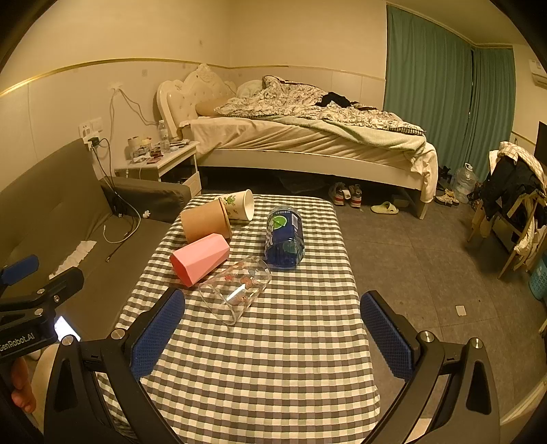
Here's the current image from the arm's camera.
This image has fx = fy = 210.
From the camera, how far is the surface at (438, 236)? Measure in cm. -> 125.7
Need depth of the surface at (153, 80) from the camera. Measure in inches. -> 42.4
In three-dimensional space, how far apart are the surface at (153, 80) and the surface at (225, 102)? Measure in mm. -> 645
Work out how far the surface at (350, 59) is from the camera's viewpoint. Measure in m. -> 1.888
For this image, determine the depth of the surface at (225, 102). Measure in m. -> 1.487
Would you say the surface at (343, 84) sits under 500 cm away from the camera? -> Yes.
